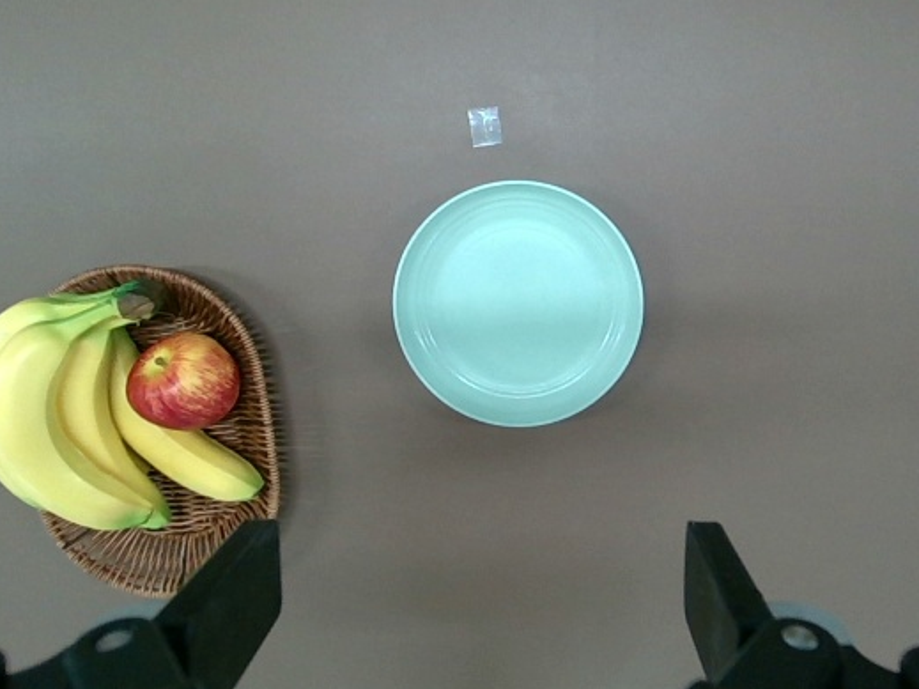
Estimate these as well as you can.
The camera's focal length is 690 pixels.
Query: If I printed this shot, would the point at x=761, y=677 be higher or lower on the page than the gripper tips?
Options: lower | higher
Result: lower
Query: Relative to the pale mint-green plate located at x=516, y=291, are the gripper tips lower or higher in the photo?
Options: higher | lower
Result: lower
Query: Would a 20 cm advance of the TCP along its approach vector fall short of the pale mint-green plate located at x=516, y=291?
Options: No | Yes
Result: Yes
